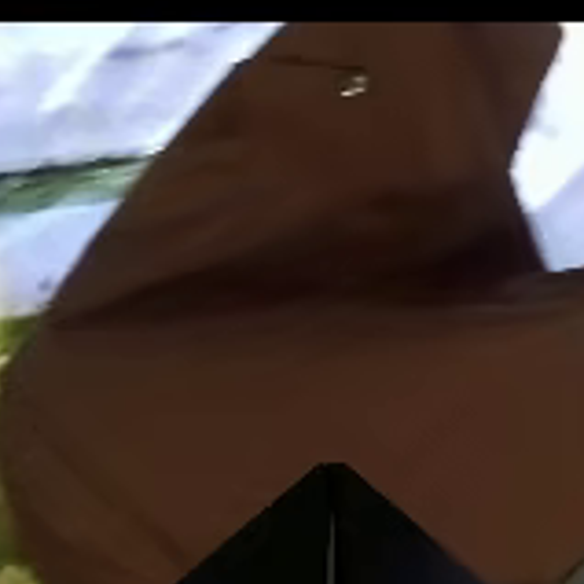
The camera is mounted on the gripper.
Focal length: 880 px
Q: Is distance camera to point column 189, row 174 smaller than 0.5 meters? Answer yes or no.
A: yes
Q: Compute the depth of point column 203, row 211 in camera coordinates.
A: 0.301 meters
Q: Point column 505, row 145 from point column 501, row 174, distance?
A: 0.010 meters
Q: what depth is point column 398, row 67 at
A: 0.298 meters
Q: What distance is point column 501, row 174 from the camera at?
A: 0.315 meters
